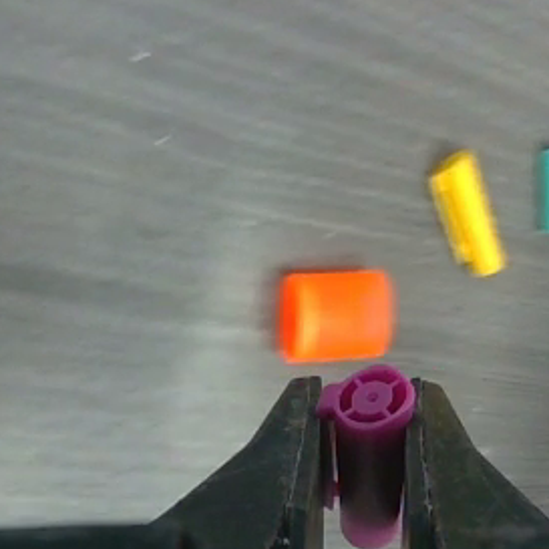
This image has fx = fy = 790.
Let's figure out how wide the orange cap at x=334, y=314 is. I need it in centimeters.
3.4 cm
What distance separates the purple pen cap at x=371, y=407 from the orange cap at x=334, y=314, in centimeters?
11.2 cm
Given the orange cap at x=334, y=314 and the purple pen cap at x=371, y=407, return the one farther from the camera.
the orange cap
